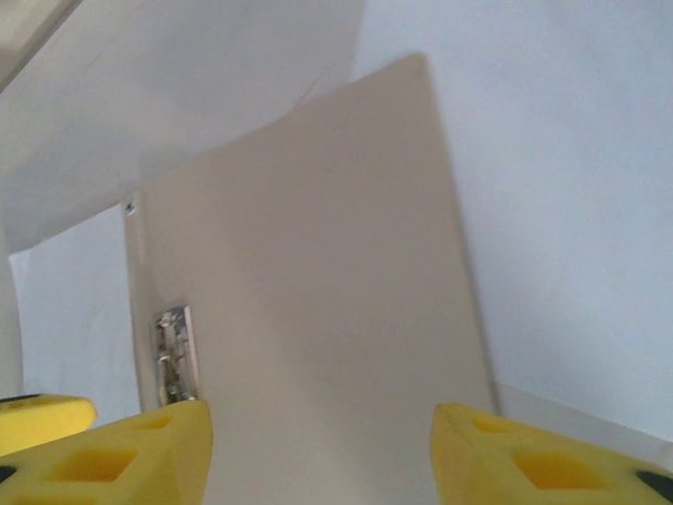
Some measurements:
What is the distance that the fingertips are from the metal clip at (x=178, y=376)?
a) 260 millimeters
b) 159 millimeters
a)

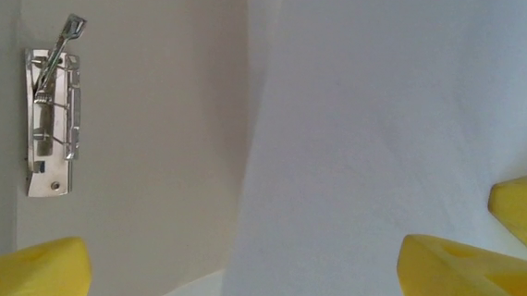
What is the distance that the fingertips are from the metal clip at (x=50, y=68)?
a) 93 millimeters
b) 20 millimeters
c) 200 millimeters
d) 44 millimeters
c)

